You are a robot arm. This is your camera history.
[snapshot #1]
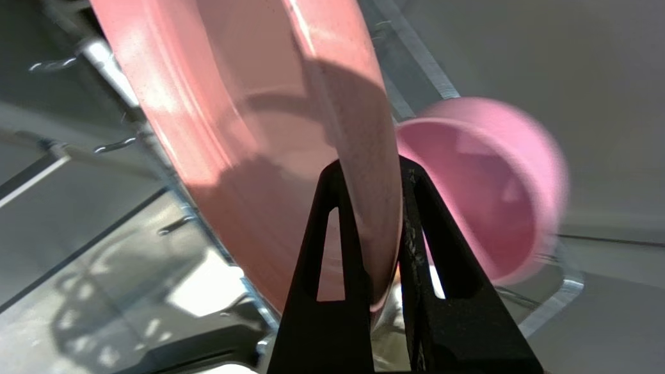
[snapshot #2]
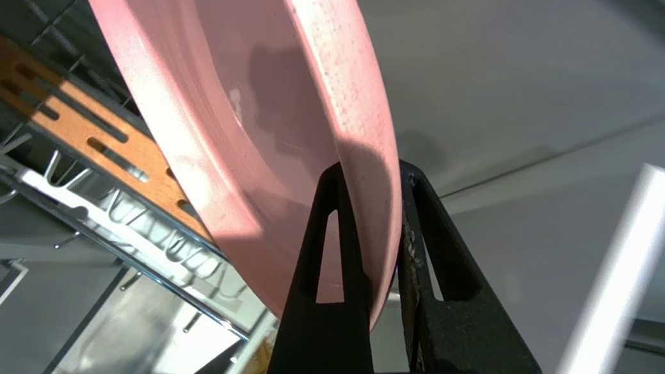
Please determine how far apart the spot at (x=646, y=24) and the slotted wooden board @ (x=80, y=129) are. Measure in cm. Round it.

45 centimetres

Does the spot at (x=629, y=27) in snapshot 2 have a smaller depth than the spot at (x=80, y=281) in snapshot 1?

yes

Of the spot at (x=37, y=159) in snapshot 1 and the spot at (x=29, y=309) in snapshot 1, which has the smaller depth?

the spot at (x=37, y=159) in snapshot 1

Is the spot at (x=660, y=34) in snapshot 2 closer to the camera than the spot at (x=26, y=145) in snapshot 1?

yes

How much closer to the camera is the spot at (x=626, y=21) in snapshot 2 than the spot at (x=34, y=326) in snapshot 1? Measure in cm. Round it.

59 centimetres

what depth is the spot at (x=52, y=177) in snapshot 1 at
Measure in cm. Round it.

46 centimetres

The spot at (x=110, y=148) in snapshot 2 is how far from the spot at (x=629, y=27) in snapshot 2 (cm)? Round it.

42 centimetres

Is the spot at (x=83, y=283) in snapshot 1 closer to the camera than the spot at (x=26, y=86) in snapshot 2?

no

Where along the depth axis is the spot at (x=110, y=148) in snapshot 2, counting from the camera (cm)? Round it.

39 centimetres

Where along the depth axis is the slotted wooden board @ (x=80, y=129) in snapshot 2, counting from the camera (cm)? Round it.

39 centimetres

